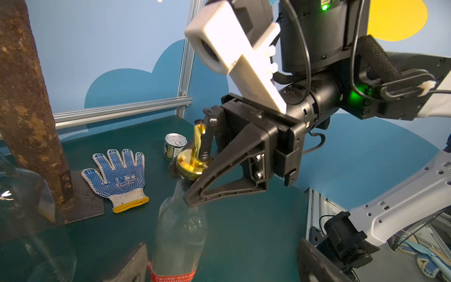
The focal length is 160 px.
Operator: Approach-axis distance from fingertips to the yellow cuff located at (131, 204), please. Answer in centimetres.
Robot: Still 20.8 centimetres.
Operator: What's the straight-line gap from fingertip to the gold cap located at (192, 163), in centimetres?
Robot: The gap is 5.9 centimetres.
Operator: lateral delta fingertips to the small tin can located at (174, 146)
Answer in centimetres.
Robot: Looks like 15.0 centimetres to the left.
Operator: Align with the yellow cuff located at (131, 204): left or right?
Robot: Left.
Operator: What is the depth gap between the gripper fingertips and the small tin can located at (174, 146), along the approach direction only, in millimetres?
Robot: Roughly 391 millimetres ahead of the tips.
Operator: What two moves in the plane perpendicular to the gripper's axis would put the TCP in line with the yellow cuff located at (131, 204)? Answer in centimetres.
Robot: It's 20.6 centimetres to the left and 17.0 centimetres down.
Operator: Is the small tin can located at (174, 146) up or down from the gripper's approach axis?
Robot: You'd move down.
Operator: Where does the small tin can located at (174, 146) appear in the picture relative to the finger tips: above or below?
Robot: In the picture, the small tin can located at (174, 146) is above the finger tips.
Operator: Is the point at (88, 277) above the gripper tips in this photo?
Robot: No.
